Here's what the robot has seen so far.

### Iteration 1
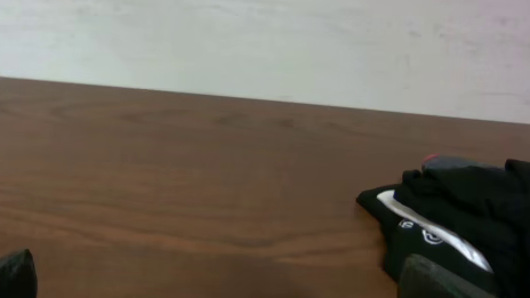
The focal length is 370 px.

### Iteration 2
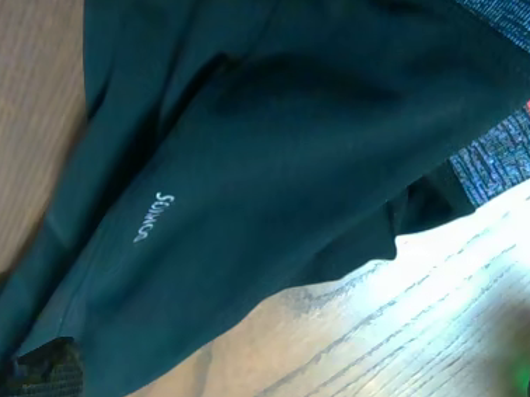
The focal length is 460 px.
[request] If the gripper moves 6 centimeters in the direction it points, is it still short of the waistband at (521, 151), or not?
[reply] Yes

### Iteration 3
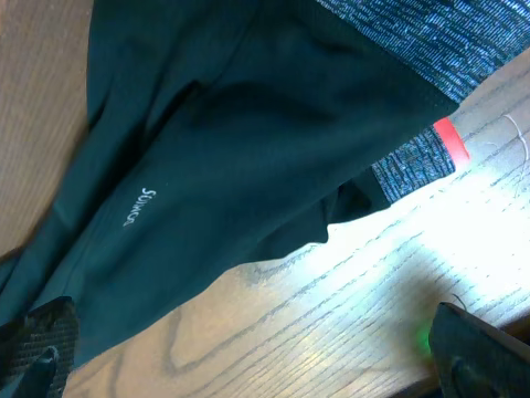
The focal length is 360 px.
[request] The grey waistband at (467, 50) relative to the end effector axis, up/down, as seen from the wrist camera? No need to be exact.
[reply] According to the wrist camera, the grey waistband at (467, 50) sits relative to the claw's center line at 7 centimeters up.
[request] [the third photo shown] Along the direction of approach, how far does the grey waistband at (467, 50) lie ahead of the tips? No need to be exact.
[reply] The axial distance from the jaws to the grey waistband at (467, 50) is 6 centimeters.
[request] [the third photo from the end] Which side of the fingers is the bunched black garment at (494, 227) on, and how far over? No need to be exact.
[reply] I need to move sideways to line up with the bunched black garment at (494, 227), and the move is 21 centimeters to the right.
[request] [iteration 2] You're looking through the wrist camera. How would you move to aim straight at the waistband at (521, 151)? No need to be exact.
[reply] Pointing the fingers straight at the waistband at (521, 151) calls for a shift of 8 centimeters to the right and 2 centimeters up.
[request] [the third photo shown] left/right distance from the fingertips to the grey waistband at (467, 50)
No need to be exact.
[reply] In the left-right direction, the grey waistband at (467, 50) is displaced from the claw by 7 centimeters to the right.
